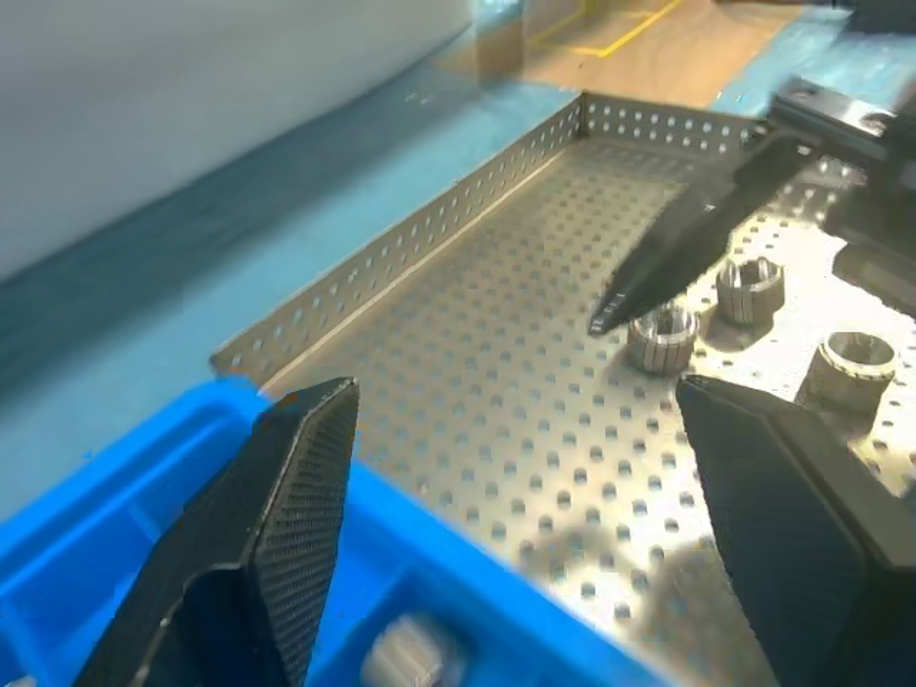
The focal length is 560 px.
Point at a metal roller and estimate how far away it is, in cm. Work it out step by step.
Pixel: (663, 335)
Edge pixels: (627, 340), (694, 340)
Apparent size = 694 - 627 = 67 px
Actual size ≈ 3.4 cm
Depth = focal length · actual size / apparent size = 560 · 3.4 / 67 = 28.4 cm
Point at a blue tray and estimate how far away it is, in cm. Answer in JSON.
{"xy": [75, 550], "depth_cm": 21.8}
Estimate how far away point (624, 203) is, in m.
0.433
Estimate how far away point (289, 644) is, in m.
0.067
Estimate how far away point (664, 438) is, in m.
0.271
